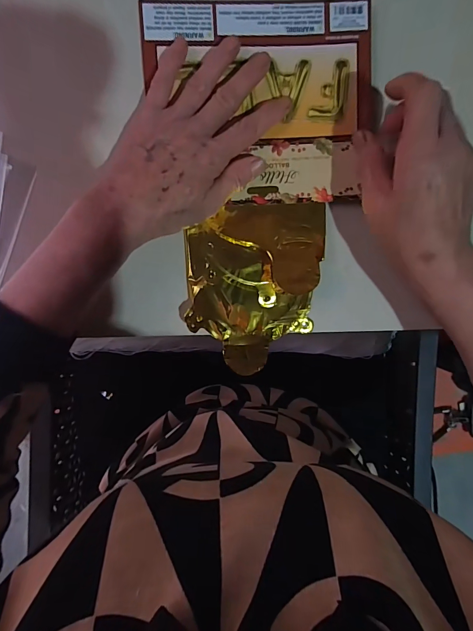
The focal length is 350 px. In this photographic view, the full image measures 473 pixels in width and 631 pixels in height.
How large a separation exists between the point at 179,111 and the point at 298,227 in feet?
0.44

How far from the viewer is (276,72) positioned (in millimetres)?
301

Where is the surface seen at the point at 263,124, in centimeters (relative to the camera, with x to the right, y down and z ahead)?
(2.3, -15.9, 29.4)

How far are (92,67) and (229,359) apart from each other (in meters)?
0.28

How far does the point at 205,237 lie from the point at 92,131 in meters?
0.13

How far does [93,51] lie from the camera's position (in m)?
0.29

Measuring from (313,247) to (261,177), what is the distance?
0.08 meters

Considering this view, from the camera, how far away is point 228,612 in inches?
6.55

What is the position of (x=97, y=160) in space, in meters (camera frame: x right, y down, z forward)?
(-0.119, -0.132, 0.301)

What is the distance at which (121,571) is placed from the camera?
0.17m

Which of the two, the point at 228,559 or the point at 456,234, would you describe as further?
the point at 456,234

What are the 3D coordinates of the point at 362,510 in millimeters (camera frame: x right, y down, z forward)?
(71, 110, 198)

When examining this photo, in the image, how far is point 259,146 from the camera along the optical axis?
12.19 inches

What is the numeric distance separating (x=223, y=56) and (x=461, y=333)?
0.29 meters

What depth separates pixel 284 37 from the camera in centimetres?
29.8

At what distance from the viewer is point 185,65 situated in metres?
0.29

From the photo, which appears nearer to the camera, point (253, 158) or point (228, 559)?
point (228, 559)

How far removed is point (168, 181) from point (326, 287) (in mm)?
170

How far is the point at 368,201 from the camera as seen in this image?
28.0cm

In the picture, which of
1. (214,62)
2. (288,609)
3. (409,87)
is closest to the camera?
(288,609)

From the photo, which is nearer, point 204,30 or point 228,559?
point 228,559

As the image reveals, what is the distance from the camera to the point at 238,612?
0.17 metres

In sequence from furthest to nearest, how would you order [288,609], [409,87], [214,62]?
[214,62] → [409,87] → [288,609]
